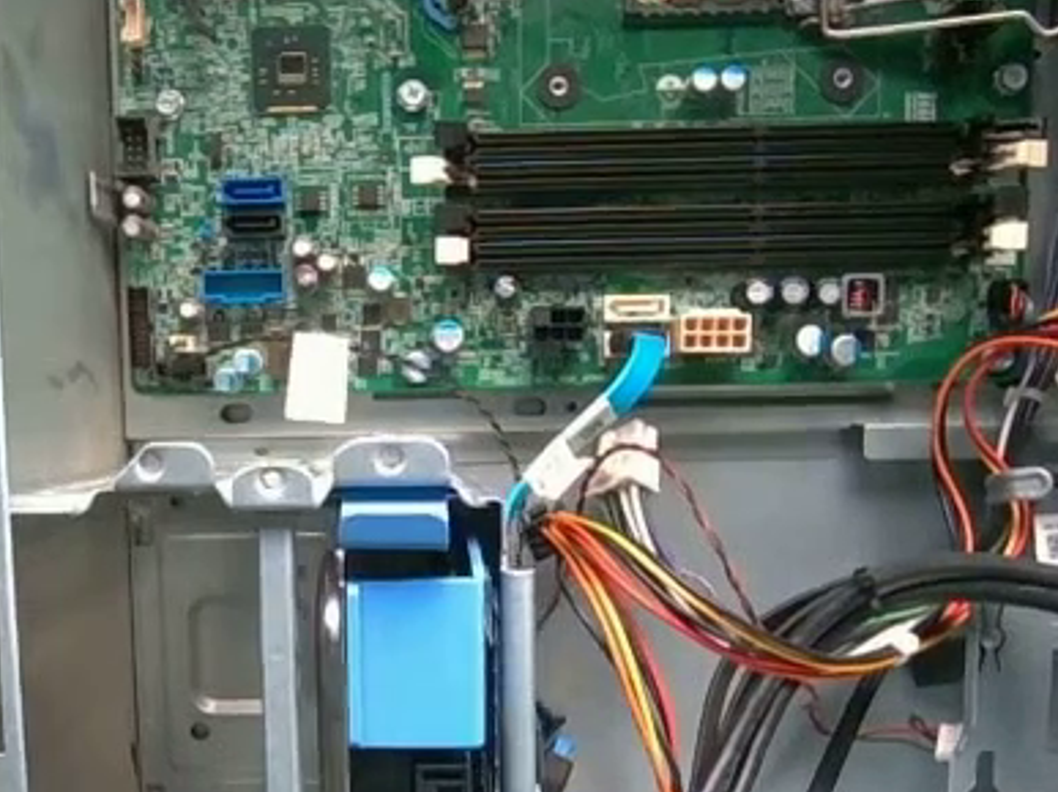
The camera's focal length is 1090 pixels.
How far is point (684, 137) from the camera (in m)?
0.288
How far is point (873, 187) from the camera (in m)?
0.287
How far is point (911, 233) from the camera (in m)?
0.287
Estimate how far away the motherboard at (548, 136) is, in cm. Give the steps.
True span: about 23.7 cm
Endpoints: (118, 136), (1034, 136)
Span in pixels = 1034 - 118 = 916 px
Distance from the camera = focal length * true span / span in pixels = 1090 * 23.7 / 916 = 28.2 cm
